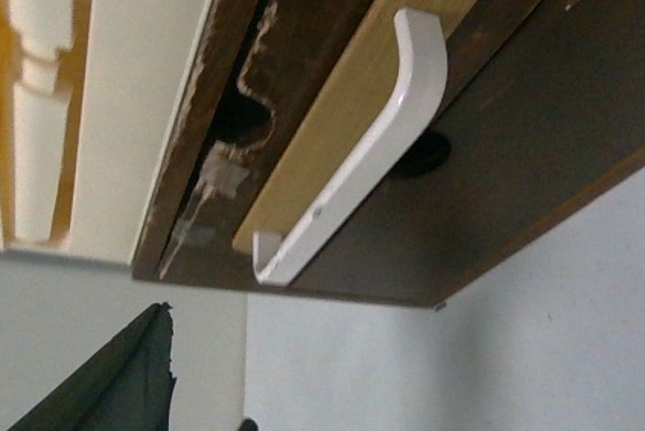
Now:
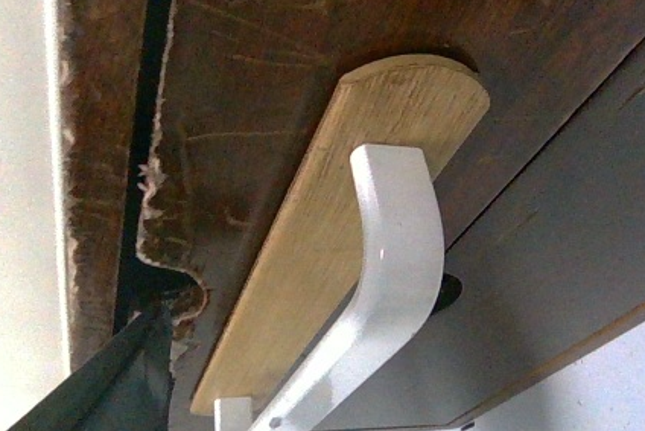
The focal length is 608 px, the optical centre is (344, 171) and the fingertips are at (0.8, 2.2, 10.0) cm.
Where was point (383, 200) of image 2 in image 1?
[414, 42]
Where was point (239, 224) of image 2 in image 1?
[311, 65]
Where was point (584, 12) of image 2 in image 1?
out of view
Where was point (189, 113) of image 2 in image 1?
out of view
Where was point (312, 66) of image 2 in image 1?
out of view
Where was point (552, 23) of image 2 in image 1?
out of view
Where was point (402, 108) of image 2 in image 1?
out of view
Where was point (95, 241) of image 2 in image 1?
[216, 66]
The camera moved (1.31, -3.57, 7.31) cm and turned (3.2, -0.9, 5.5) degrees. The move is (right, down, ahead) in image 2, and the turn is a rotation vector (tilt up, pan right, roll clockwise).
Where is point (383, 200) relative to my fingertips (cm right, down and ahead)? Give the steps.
In image 1: (414, 42)
Lens distortion: small
Corrected for the turn = (414, 42) rotated by (-3.2, 0.9, -5.5) degrees = (412, 70)
Disparity in y = 70 - 200 = -130 px
Pixels from centre = 70 - 171 = -101 px
Depth = (focal length * move down - pixels from centre * move ahead) / disparity = (608 * (-3.57) - (-101) * 7.31) / (-130) = (-2170.56 - (-738.31)) / (-130) = -1432.25 / (-130) = 11.0 cm
Right of the camera = (x - centre x) * depth / focal length = (383 - 344) * 11.0 / 608 = 0.7 cm
Down from the camera = (y - centre y) * depth / focal length = (200 - 171) * 11.0 / 608 = 0.5 cm
Offset = (right, down, depth) - fingertips = (0.7, 0.5, 11.0) - (0.8, 2.2, 10.0) = (-0.1, -1.7, 1.0) cm
If I closed now, would that point be between the fingertips? no
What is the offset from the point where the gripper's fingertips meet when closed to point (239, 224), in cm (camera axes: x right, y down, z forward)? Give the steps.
In image 1: (311, 65)
Lens distortion: small
Corrected for the turn = (311, 65) rotated by (-3.2, 0.9, -5.5) degrees = (312, 103)
Disparity in y = 103 - 224 = -121 px
Pixels from centre = 103 - 171 = -68 px
Depth = (focal length * move down - pixels from centre * move ahead) / disparity = (608 * (-3.57) - (-68) * 7.31) / (-121) = (-2170.56 - (-497.08)) / (-121) = -1673.48 / (-121) = 13.8 cm
Right of the camera = (x - centre x) * depth / focal length = (239 - 344) * 13.8 / 608 = -2.4 cm
Down from the camera = (y - centre y) * depth / focal length = (224 - 171) * 13.8 / 608 = 1.2 cm
Offset = (right, down, depth) - fingertips = (-2.4, 1.2, 13.8) - (0.8, 2.2, 10.0) = (-3.2, -1.0, 3.8) cm
If I closed now, would that point be between the fingertips? no
